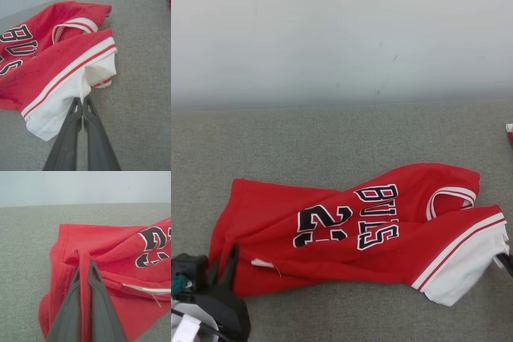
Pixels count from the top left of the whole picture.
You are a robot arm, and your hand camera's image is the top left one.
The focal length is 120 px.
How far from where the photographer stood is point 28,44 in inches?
7.96

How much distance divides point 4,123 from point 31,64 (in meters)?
0.118

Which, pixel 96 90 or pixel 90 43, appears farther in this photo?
pixel 96 90

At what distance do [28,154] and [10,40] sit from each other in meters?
0.184

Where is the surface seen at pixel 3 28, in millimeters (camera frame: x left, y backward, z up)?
(261, -361, 182)

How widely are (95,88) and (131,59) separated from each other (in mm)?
62

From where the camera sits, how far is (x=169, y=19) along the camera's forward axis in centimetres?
16.4

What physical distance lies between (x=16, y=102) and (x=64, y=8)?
6.39 inches

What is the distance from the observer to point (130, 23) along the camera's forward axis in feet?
0.604

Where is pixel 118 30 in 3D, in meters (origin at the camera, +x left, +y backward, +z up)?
(-0.052, -0.185, 0.088)

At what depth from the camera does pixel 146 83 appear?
0.139 m

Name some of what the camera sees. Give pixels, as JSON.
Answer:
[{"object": "cloth", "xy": [81, 88]}]

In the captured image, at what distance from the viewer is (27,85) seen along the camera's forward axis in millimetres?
171

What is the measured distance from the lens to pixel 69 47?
5.42 inches

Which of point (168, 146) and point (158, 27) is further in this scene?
point (158, 27)

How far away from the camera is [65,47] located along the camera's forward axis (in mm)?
139

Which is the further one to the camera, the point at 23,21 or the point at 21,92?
the point at 23,21

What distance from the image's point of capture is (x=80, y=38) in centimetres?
13.3
